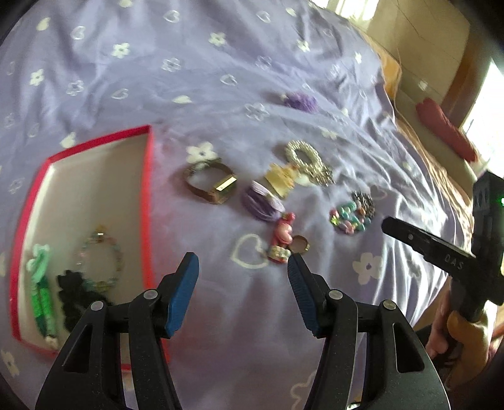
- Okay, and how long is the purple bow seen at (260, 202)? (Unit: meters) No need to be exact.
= 0.05
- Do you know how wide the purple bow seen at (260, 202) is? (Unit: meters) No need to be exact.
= 0.03
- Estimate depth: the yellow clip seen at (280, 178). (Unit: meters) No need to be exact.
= 0.23
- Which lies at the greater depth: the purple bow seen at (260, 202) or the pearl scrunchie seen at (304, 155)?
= pearl scrunchie
